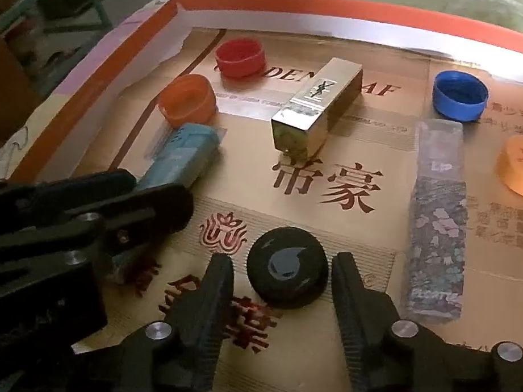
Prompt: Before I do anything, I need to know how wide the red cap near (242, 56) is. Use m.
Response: 0.028 metres.

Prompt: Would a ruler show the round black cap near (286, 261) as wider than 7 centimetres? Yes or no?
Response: No.

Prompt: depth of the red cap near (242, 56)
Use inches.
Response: 8.0 inches.

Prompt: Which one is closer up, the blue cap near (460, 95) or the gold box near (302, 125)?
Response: The gold box.

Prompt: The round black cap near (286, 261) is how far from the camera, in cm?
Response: 12.1 centimetres.

